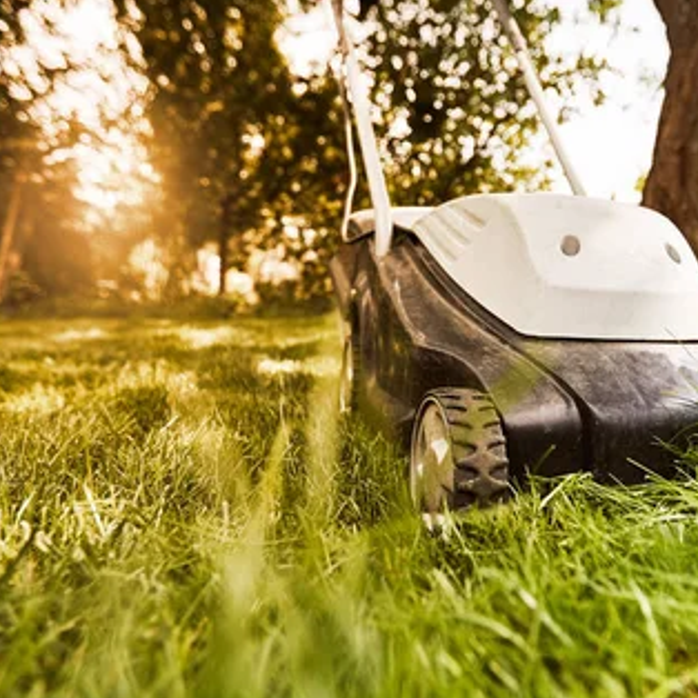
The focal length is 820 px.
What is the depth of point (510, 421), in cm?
102.2
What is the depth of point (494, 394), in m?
1.051
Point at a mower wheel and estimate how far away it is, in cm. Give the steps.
Position in the image: (456, 454)
Opposite edges: (454, 510), (461, 390)
Size in the image = sqrt((461 - 454)**2 + (510 - 390)**2) = 120 px
Real size ~ 14.8 cm
Distance from the camera = focal length * real size / size in the image = 820 * 14.8 / 120 = 101.1 cm
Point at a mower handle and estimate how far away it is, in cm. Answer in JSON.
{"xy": [514, 45], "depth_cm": 182.9}
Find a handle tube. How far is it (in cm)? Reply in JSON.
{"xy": [361, 114], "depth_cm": 155.4}
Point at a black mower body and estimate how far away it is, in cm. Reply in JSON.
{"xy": [519, 372], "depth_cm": 107.4}
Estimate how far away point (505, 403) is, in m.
1.039
